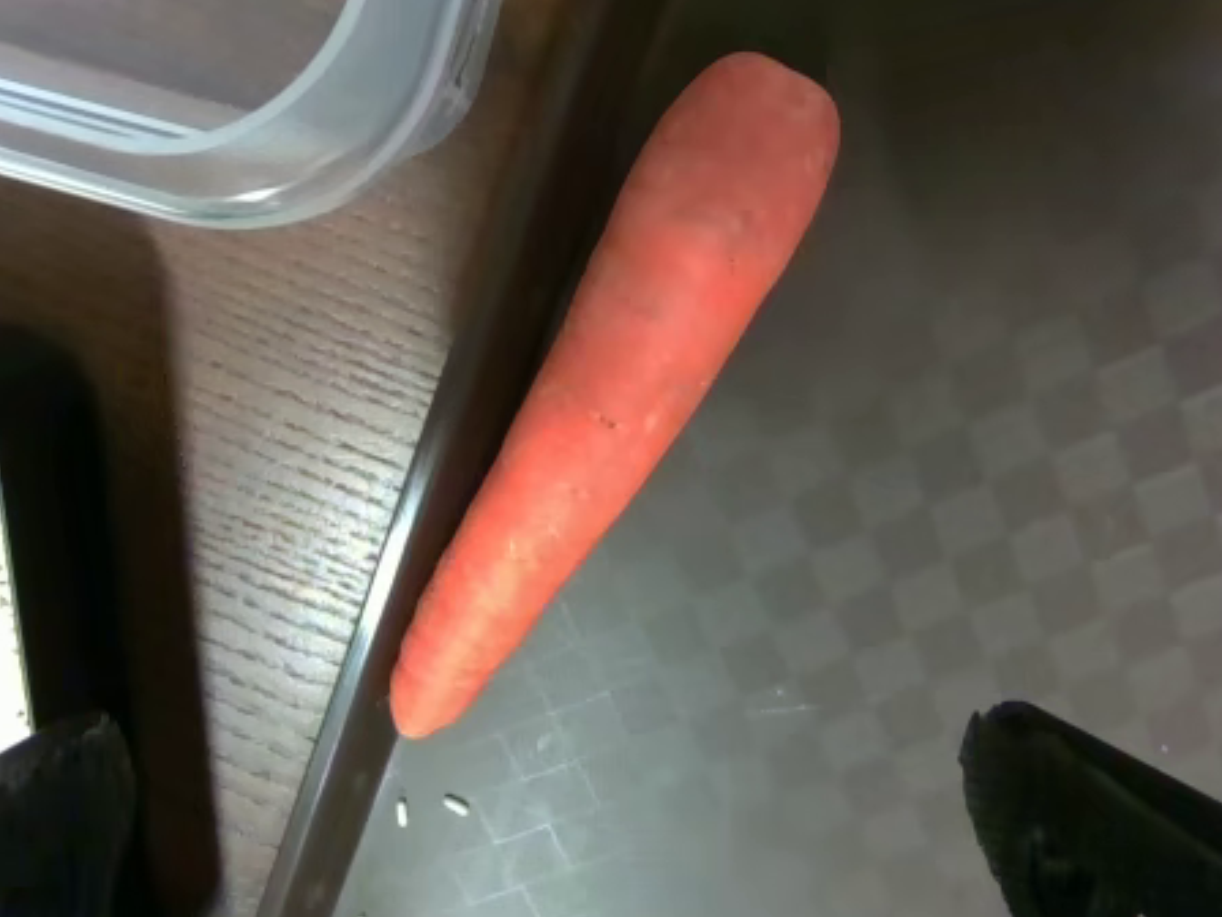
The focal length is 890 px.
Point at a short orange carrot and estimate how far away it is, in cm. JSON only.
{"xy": [726, 181], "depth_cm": 13.5}
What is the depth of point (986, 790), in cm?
9.0
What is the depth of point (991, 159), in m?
0.16
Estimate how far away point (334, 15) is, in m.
0.16
